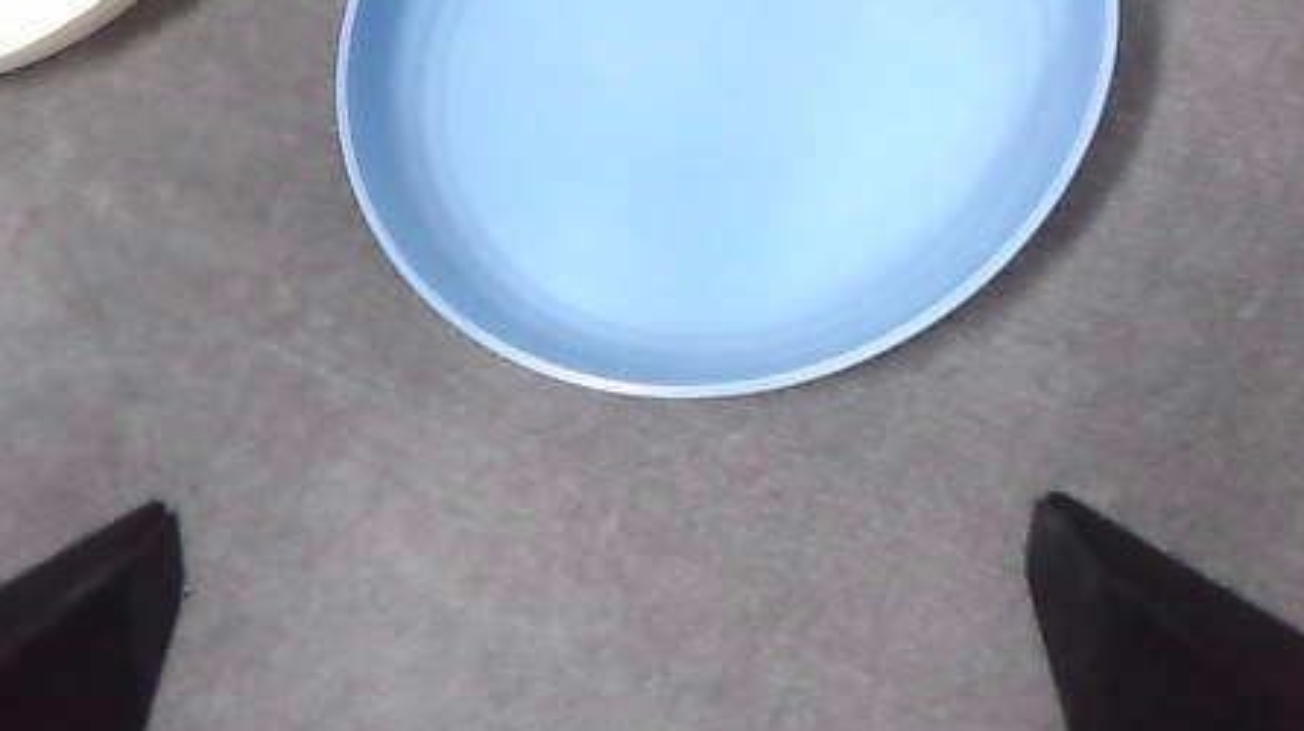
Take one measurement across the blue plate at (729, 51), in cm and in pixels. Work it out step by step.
True size ~ 19.7 cm
Edges: (340, 49), (1118, 49)
Size in the image = 1118 - 340 = 778 px
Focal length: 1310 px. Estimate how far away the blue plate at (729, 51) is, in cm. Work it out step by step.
Depth = focal length * true size / size in the image = 1310 * 19.7 / 778 = 33.2 cm
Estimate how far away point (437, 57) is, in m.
0.370
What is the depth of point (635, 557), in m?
0.315
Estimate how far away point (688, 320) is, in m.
0.327
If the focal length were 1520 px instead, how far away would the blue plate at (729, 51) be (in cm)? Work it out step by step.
Depth = focal length * true size / size in the image = 1520 * 19.7 / 778 = 38.5 cm
